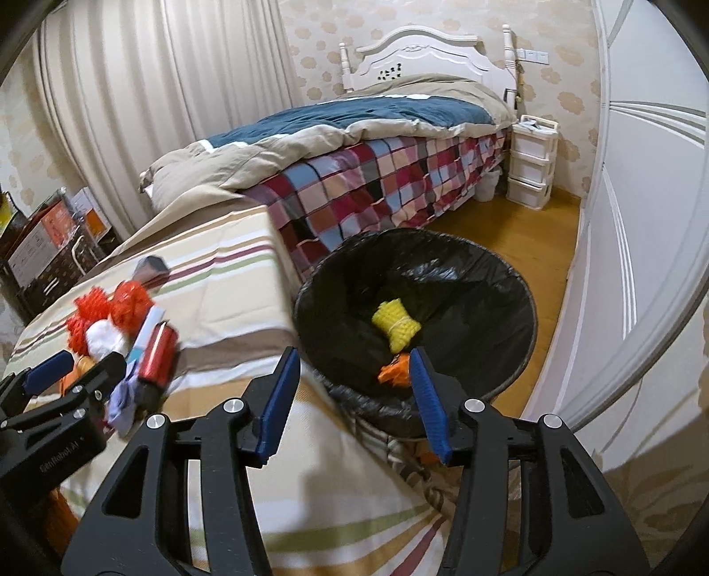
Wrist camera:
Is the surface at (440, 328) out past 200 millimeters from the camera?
yes
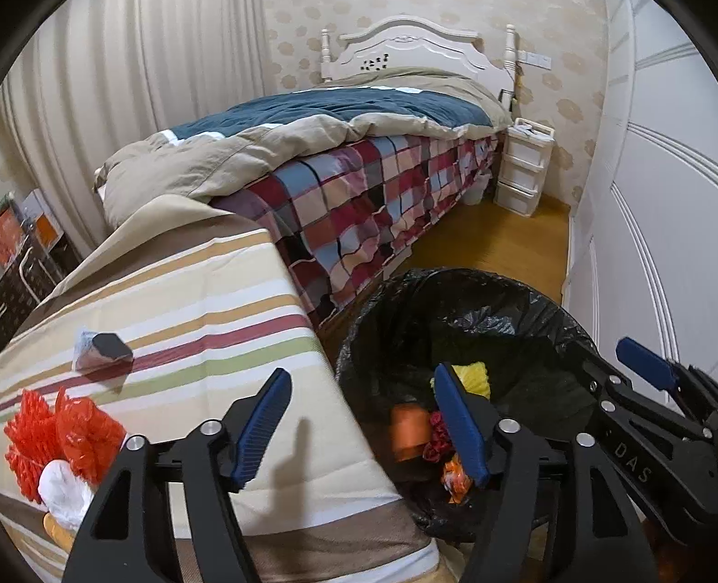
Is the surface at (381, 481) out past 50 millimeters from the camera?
yes
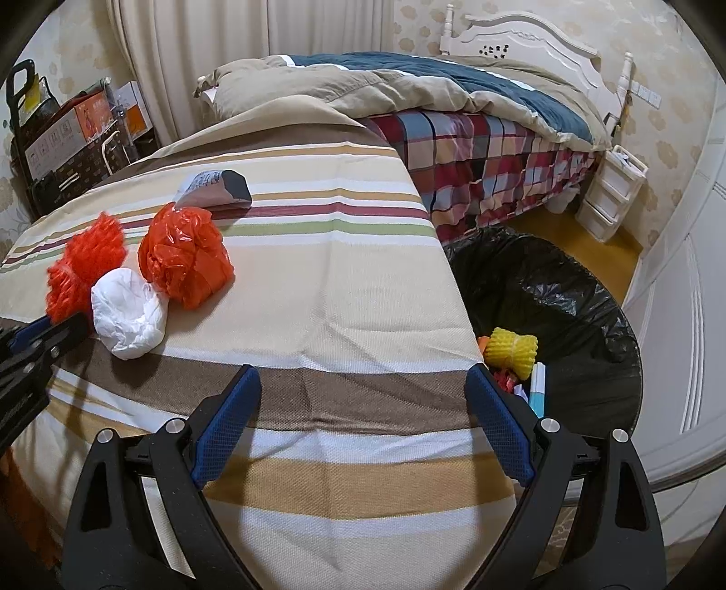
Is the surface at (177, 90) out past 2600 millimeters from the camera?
no
